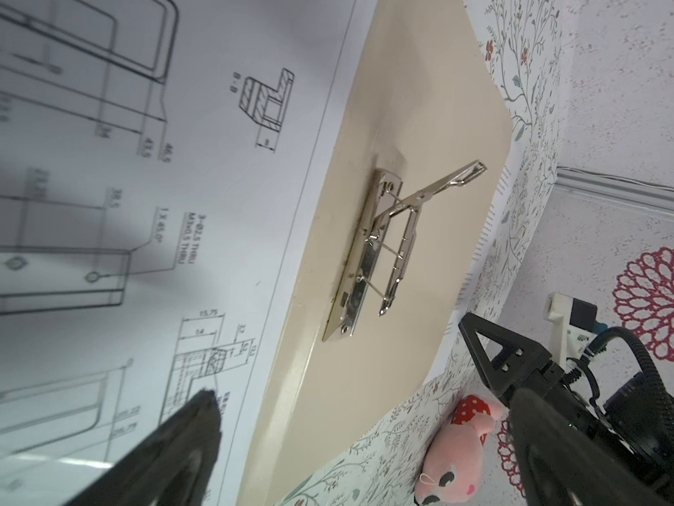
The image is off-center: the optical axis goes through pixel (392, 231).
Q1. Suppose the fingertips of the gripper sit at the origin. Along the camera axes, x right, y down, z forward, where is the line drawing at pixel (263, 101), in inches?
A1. (-1.4, -3.7, 0.6)

